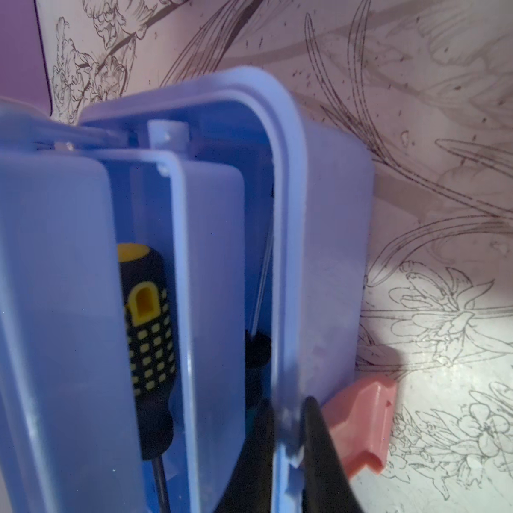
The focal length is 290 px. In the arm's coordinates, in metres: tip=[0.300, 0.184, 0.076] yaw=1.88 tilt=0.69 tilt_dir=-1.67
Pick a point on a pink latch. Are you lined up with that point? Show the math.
Pink latch: pixel (365, 422)
Going straight down, the gripper lands at: (315, 389)
Error right in the image ~ 0.009 m
Error up in the image ~ -0.028 m
Image right, in the arm's axes = (cos(yaw), sin(yaw)) = (cos(1.88), sin(1.88)) = (-0.304, 0.953)
Image up, in the arm's axes = (-sin(yaw), cos(yaw)) = (-0.953, -0.304)
Move = error right * image right + error up * image up = 0.009 * (-0.304, 0.953) + (-0.028) * (-0.953, -0.304) = (0.024, 0.017) m
Goal = tip + move = (0.300, 0.184) + (0.024, 0.017) = (0.324, 0.201) m
Distance to move = sqrt(0.024**2 + 0.017**2) = 0.029 m
Lined up (within 0.02 m)? 0.029 >= 0.02, so no
